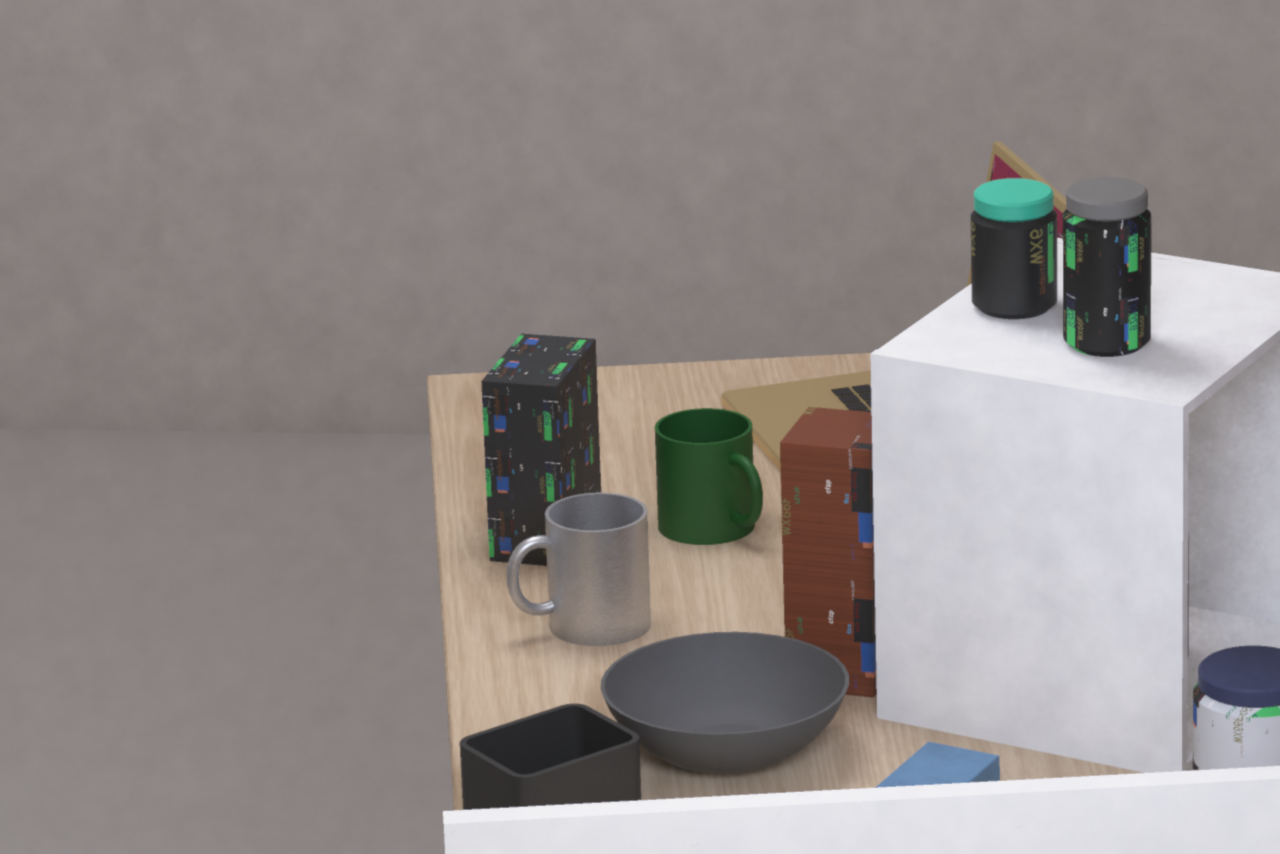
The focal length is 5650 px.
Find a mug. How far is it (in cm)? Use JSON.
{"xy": [591, 569], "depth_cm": 448.3}
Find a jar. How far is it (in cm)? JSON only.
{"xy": [1014, 249], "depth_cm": 428.3}
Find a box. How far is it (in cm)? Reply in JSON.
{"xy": [831, 539], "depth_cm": 435.9}
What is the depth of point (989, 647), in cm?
428.8
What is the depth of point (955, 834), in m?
3.876
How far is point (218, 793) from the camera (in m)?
6.174
